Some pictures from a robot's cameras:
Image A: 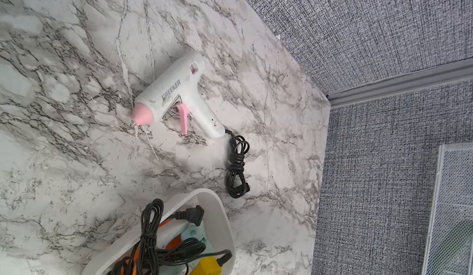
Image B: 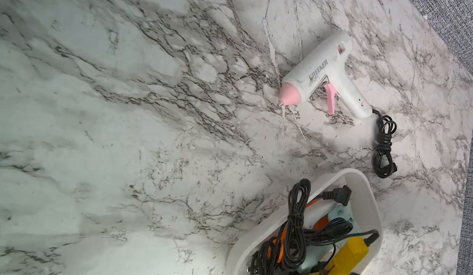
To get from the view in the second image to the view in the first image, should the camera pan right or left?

right

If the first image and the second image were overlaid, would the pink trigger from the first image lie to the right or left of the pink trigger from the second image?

left

